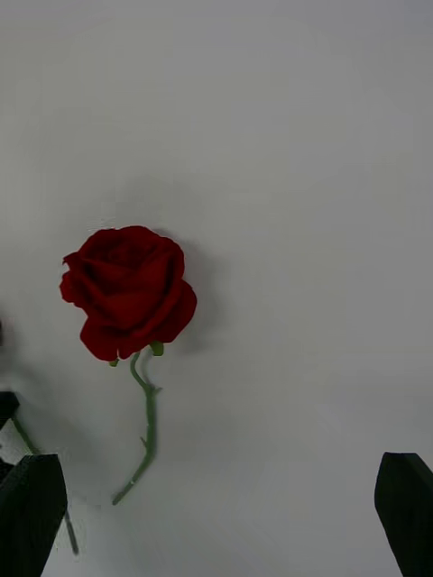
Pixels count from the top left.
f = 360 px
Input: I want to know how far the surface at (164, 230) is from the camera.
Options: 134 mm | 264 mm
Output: 264 mm
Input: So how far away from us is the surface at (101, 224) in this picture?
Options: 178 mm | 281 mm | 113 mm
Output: 281 mm
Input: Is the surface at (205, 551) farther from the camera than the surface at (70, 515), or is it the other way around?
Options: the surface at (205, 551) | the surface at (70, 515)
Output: the surface at (70, 515)
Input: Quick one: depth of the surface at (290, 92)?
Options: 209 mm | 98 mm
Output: 209 mm
